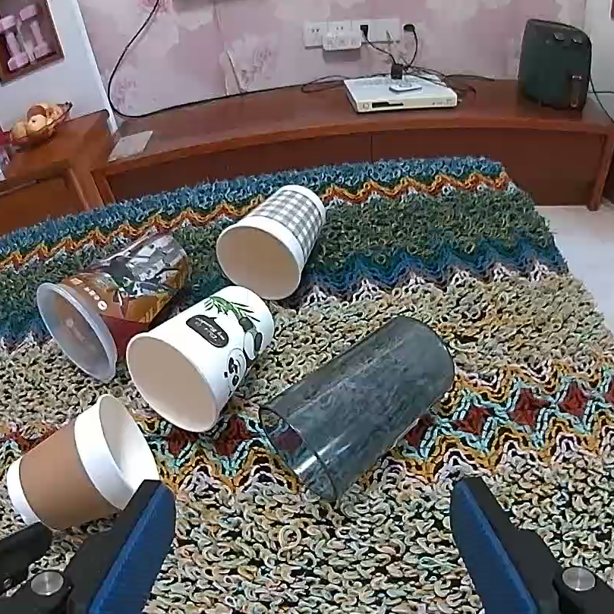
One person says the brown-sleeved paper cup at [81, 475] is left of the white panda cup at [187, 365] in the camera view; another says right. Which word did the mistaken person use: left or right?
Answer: right
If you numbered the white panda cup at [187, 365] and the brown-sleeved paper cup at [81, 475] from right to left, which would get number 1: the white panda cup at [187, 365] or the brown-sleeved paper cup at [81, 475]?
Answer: the white panda cup
